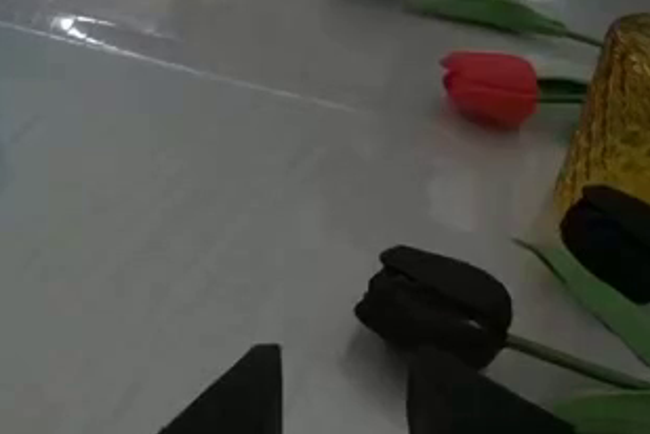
1. How wide does the red flower at (x=491, y=87) measure?
4.4 cm
2. The black bud at (x=627, y=243) and the red flower at (x=491, y=87): which is further from the camera?
the red flower
3. Report the point-to-point distance between the red flower at (x=491, y=87) and the black bud at (x=627, y=243).
12.3 cm
